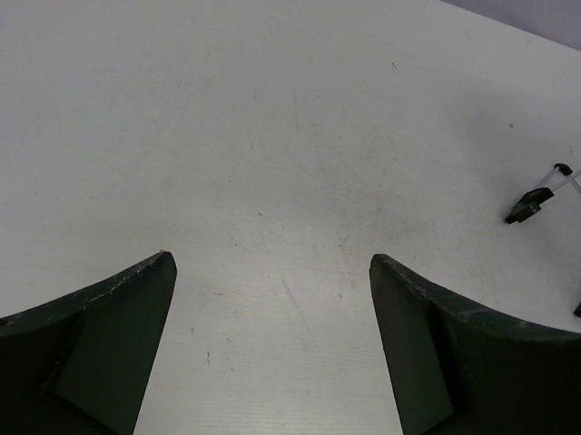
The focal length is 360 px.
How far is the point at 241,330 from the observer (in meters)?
0.343

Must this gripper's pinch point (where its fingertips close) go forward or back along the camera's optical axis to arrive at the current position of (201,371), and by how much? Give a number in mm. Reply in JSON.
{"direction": "forward", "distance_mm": 173}

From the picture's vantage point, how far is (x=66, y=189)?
13.39 inches

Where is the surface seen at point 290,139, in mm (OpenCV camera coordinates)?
(9, -97, 424)

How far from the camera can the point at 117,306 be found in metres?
0.103

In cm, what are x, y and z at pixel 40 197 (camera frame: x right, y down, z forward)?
(-22.9, -2.2, 33.2)

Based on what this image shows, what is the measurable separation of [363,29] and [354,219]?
0.299 meters

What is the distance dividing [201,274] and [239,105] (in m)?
0.203

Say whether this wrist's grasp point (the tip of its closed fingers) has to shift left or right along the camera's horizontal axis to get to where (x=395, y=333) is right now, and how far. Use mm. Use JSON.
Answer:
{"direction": "right", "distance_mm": 41}

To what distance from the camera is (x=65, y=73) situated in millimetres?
376

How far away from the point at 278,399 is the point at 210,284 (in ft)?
0.413

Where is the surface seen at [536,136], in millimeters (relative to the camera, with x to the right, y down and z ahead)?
(390, -131, 544)

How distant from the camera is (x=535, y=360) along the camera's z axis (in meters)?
0.050

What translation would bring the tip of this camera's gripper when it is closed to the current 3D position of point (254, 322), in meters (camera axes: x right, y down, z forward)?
(-0.023, 0.082, 0.199)

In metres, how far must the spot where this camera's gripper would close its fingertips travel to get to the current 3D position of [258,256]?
0.222

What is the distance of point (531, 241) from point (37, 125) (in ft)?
1.983

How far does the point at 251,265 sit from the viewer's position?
1.196 ft

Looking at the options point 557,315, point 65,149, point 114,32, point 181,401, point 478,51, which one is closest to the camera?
point 181,401

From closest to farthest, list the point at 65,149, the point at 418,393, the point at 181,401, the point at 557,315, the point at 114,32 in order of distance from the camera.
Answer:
the point at 418,393, the point at 181,401, the point at 65,149, the point at 114,32, the point at 557,315

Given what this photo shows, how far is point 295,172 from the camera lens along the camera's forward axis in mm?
412

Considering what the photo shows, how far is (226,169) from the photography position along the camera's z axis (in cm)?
39.1

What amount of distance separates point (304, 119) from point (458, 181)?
0.733 ft

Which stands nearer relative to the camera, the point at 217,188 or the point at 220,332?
the point at 220,332

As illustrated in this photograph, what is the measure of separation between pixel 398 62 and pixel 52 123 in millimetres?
449

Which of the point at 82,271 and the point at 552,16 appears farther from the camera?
the point at 552,16

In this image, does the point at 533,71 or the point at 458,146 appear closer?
the point at 458,146

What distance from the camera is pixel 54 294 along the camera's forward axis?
1.019 ft
